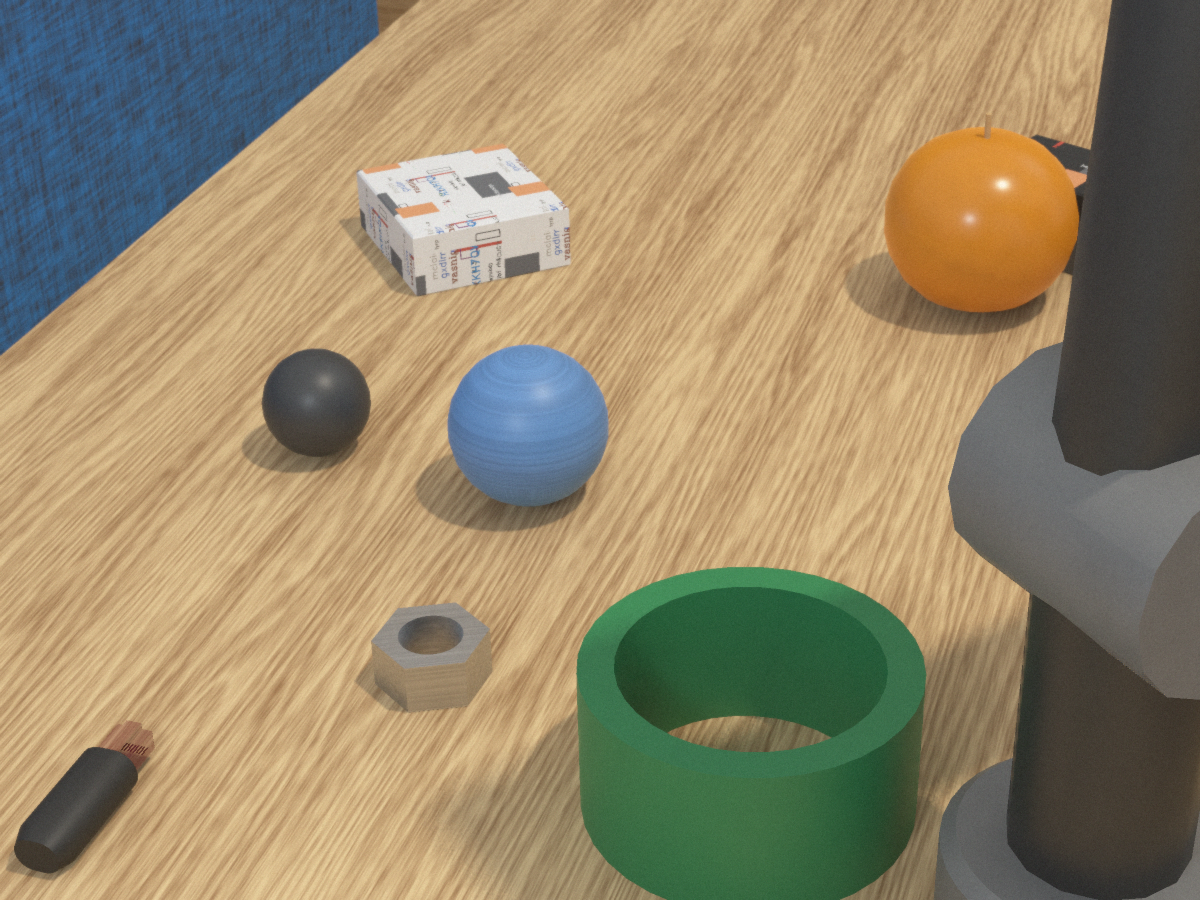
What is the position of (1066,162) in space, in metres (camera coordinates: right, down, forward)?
(0.200, -0.124, 0.899)

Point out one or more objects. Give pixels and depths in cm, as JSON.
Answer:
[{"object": "ball", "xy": [528, 425], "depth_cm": 70.7}]

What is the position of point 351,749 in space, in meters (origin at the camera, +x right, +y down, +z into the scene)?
(-0.075, 0.090, 0.629)

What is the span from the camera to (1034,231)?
820 millimetres

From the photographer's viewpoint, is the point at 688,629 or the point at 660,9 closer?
the point at 688,629

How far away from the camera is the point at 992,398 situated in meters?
0.49

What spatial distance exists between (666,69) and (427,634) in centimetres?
52.4

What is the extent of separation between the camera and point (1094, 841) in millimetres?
510

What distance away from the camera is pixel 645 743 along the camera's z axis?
55.4 cm

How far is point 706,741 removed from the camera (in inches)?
24.77

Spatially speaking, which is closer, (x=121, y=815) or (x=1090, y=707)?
(x=1090, y=707)

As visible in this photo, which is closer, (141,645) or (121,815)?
(121,815)

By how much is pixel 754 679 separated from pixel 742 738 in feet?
0.06

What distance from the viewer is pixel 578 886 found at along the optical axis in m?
0.58

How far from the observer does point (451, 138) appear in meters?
1.03

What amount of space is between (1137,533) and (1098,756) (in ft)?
0.24

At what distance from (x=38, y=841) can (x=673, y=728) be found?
7.38 inches

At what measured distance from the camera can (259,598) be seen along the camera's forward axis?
27.49 inches
